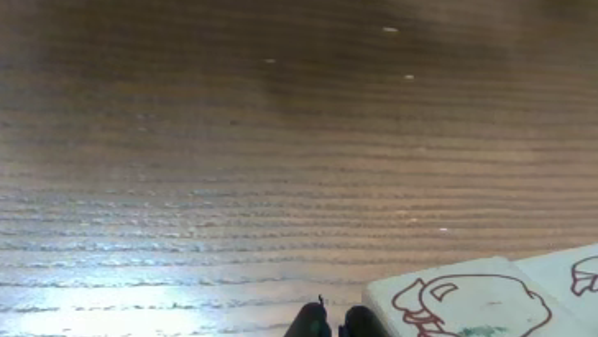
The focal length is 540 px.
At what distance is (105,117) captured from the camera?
159 mm

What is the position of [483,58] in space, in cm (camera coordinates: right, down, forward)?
(6.9, -4.1, 19.4)

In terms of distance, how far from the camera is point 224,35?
166 millimetres

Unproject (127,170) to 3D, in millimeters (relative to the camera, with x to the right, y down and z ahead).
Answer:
(-51, 0, 163)

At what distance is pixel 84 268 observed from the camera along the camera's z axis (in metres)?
0.164

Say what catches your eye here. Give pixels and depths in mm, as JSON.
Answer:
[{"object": "red-sided block", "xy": [477, 327], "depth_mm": 80}]

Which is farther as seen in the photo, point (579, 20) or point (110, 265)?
point (579, 20)

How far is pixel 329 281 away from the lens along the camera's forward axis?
0.187 meters

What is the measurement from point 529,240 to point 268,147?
11.5cm

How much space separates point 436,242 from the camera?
198 millimetres

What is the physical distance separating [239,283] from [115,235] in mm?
41

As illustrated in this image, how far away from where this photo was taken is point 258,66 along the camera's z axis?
170 millimetres

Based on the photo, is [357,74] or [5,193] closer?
[5,193]

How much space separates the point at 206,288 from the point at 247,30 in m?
0.083

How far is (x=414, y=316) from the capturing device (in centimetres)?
8.4

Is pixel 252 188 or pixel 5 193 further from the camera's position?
pixel 252 188

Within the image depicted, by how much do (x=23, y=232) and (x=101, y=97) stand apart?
0.044 metres

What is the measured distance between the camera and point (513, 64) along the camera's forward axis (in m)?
0.198
